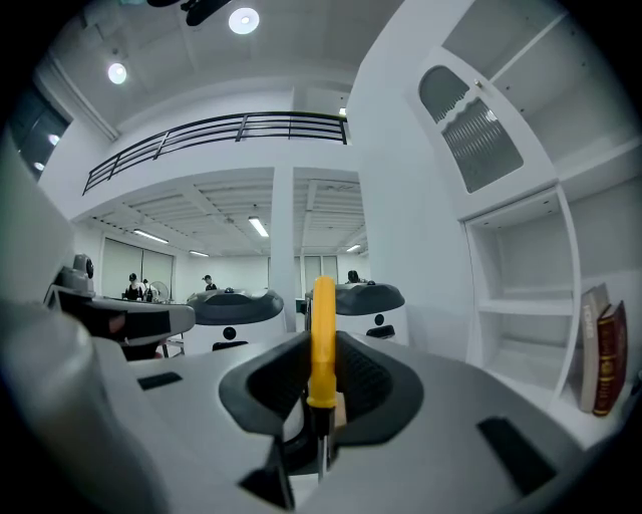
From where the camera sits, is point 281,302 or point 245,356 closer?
point 245,356

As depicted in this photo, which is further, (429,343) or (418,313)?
(418,313)

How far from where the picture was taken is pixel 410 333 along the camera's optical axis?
3.080 feet

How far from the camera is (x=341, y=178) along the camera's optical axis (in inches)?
74.58

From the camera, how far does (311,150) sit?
172.0 cm

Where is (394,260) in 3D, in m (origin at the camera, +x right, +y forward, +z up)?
(0.590, 1.185, -0.037)

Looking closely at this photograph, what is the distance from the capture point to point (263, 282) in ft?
20.202

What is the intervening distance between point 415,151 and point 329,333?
3.980 feet

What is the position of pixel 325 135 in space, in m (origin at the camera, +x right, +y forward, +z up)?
(0.035, 2.072, 1.959)

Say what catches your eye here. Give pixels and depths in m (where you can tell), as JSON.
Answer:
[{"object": "thin shaft", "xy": [321, 447]}, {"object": "handle", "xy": [323, 311], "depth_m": 0.113}]

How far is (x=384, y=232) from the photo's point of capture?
1.321 meters

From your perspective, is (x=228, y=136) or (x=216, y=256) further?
(x=216, y=256)

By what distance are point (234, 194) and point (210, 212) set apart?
78.4cm

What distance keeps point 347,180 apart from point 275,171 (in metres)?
0.955

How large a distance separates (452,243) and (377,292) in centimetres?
47.7

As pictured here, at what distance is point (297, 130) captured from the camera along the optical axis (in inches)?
78.89

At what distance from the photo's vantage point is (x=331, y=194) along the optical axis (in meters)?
2.738

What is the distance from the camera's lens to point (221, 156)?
4.928ft
